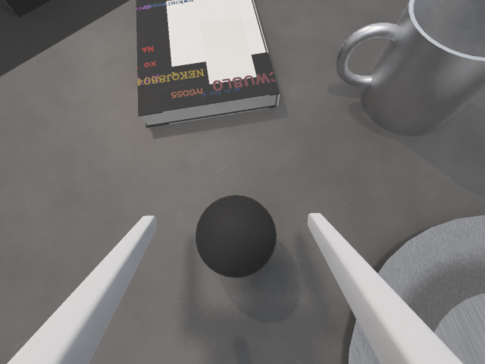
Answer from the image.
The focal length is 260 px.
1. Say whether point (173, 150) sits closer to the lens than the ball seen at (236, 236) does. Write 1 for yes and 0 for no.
0
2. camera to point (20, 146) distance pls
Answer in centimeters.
25.0
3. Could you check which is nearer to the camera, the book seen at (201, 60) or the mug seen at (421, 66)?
mug
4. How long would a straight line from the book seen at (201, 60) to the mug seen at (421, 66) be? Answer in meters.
0.189
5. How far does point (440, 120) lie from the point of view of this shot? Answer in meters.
0.220
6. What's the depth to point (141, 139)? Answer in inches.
9.8
